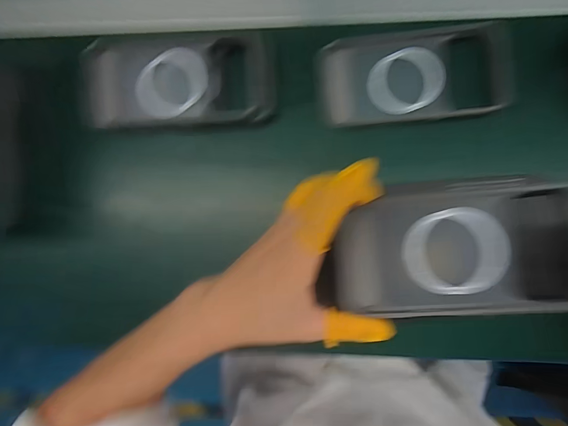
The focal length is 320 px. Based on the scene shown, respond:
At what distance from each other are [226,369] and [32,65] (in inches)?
13.56

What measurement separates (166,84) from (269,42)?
0.321ft

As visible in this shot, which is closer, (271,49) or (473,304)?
(473,304)

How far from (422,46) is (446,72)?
0.102 feet

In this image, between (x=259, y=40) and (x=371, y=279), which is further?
(x=259, y=40)

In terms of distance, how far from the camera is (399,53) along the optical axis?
0.906 feet

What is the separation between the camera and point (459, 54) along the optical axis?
0.263 meters

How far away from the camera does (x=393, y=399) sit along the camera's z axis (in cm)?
24.6

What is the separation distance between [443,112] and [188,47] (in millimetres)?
230

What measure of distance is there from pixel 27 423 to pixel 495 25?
1.494 feet

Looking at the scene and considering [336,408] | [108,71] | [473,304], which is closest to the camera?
[473,304]

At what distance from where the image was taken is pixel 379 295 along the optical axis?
0.207m

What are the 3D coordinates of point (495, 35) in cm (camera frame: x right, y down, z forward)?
(17.7, -14.8, 25.2)

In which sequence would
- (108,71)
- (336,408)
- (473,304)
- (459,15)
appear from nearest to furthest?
(473,304) → (336,408) → (459,15) → (108,71)

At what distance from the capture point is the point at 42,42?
0.349 m

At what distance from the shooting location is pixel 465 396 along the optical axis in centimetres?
26.7

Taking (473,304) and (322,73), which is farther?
(322,73)

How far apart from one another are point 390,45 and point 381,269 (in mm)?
201

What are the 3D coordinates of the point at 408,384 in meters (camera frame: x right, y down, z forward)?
(0.107, 0.144, 0.264)

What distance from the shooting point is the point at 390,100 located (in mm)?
280

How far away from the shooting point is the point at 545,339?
315mm

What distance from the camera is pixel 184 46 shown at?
0.963 feet

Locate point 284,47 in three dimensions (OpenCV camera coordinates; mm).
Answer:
(2, -147, 287)
